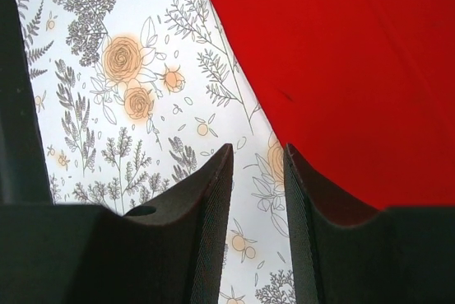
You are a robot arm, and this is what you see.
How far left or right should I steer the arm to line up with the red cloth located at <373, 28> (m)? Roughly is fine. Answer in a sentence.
The left-right offset of the red cloth located at <373, 28> with respect to the end effector is 0.08 metres to the right.
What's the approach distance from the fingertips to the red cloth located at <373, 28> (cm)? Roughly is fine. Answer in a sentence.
Measured along the approach axis, the fingertips are short of the red cloth located at <373, 28> by 10 centimetres.
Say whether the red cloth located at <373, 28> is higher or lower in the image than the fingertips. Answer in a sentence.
The red cloth located at <373, 28> is higher in the image.
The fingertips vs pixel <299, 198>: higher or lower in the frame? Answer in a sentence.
In the frame, the fingertips appear higher than pixel <299, 198>.
